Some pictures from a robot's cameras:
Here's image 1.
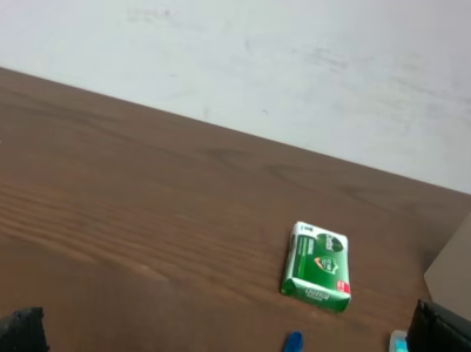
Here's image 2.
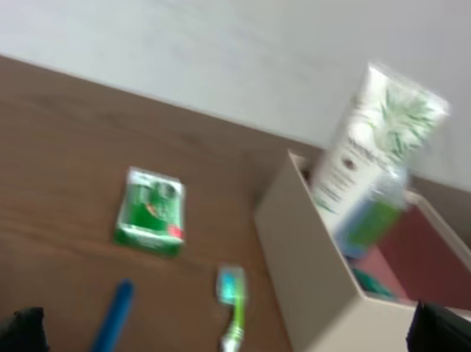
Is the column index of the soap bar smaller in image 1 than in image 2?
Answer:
No
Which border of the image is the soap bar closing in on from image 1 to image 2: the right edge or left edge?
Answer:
Left edge
